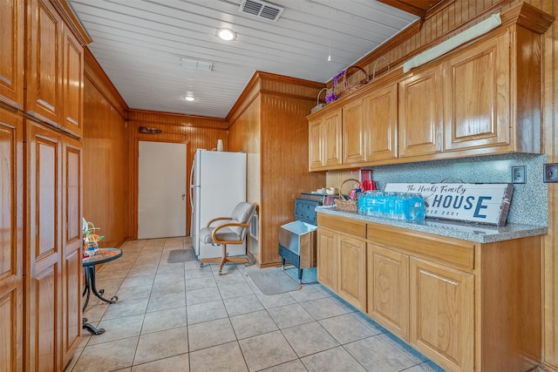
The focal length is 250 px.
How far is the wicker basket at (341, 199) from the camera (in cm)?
248.8
